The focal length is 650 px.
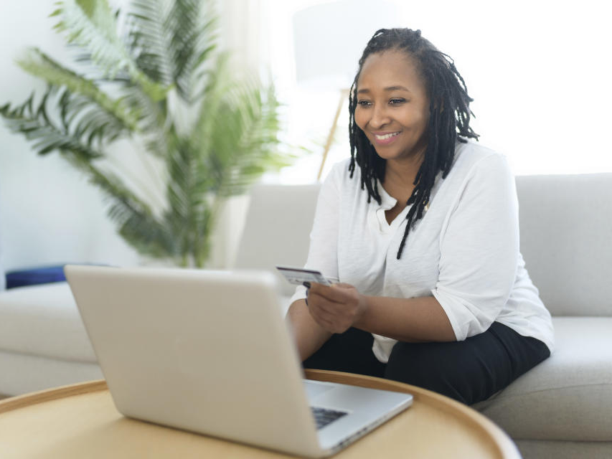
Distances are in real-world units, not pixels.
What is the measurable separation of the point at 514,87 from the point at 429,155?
1832 mm

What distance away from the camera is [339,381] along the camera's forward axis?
105 cm

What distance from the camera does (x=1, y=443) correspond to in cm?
86

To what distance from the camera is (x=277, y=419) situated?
695 millimetres

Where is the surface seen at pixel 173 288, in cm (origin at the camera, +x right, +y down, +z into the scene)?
(-14, 6, 69)

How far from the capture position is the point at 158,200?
3832mm

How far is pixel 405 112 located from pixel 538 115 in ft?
6.03

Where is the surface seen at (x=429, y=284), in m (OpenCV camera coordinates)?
(0.23, 0.10, 1.22)

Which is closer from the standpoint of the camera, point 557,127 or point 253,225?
point 253,225

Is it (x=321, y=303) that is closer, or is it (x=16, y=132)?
(x=321, y=303)

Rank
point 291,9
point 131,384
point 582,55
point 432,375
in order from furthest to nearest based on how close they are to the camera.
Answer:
point 291,9 → point 582,55 → point 432,375 → point 131,384

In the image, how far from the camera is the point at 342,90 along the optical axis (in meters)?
2.52

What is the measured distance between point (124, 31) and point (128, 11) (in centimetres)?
19

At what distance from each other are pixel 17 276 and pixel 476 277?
85.1 inches

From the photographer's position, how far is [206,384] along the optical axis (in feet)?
2.41

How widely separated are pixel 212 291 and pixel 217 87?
279 centimetres

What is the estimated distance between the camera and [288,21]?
351 centimetres

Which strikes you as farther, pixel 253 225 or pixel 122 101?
pixel 122 101

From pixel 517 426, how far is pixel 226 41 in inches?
119

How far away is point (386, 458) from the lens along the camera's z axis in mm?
727

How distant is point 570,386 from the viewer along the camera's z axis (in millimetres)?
1204

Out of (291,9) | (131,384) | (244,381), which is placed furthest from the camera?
(291,9)

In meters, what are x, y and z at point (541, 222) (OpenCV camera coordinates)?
(0.62, -0.02, 1.70)
